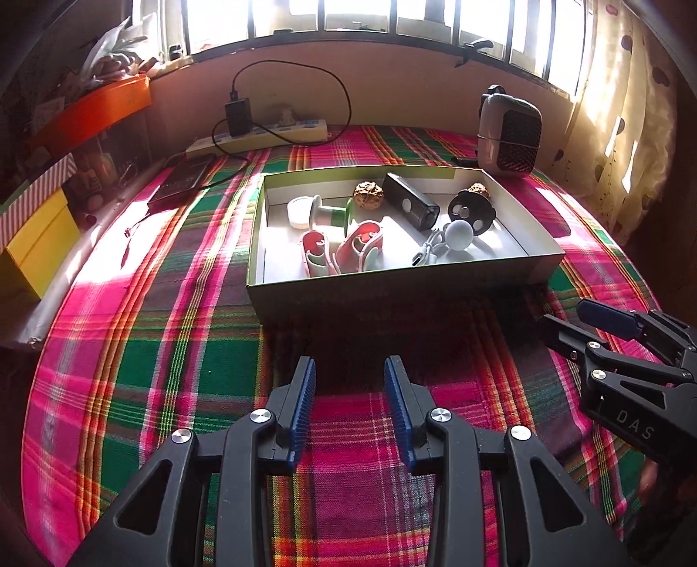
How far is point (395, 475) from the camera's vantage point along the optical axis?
0.108 meters

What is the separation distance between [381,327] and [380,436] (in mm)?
67

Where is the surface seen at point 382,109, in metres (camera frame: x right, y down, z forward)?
(0.071, -0.390, 0.461)

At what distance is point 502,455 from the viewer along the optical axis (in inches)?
2.40

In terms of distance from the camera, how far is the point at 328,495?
0.332ft

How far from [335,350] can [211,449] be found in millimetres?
97

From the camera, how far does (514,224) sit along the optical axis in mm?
225

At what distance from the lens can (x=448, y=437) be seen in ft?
0.220

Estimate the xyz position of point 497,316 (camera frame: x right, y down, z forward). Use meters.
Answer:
(0.106, 0.014, 0.170)

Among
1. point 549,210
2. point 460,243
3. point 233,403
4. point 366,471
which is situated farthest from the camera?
point 549,210

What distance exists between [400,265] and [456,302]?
50 millimetres

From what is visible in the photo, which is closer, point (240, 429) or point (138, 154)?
point (240, 429)

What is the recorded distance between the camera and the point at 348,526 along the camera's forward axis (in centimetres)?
9.1

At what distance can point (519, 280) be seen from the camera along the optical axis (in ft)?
0.587

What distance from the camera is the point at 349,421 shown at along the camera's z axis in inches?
4.99

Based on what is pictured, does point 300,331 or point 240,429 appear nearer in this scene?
point 240,429

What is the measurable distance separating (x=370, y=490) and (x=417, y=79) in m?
0.631

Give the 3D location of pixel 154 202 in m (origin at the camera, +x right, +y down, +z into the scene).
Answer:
(-0.247, -0.120, 0.261)

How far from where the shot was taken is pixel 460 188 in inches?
10.62

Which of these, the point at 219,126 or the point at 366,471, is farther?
the point at 219,126

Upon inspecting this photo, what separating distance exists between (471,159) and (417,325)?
340 mm

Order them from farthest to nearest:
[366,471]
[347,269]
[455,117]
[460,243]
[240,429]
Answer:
[455,117] > [460,243] > [347,269] > [366,471] > [240,429]

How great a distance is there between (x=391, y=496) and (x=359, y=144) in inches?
17.69
